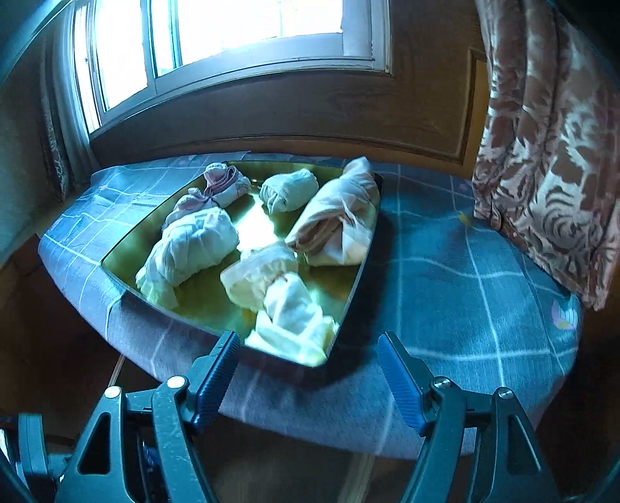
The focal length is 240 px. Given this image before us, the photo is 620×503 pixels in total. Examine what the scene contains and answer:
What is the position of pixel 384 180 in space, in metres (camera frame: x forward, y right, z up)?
(0.381, 0.135, 0.153)

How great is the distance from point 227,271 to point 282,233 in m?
0.12

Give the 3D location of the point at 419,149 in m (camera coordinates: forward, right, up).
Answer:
(0.385, 0.220, 0.232)

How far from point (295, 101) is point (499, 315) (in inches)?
19.20

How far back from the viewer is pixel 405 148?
1.293ft

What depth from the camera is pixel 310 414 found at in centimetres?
15.5

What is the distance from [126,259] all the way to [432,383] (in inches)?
13.27

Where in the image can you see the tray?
(349, 298)

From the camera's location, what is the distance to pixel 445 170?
15.49 inches

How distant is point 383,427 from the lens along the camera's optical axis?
0.14 meters

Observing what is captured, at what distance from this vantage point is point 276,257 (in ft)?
0.64

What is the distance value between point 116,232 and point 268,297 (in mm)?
380

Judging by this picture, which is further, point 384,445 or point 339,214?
point 339,214

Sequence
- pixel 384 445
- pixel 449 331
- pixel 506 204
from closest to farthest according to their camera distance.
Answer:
pixel 384 445 → pixel 449 331 → pixel 506 204

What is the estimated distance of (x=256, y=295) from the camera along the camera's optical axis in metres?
0.19

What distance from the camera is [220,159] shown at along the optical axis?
1.601 ft

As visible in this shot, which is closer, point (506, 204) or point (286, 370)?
point (286, 370)

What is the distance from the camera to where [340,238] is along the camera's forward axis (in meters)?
0.24
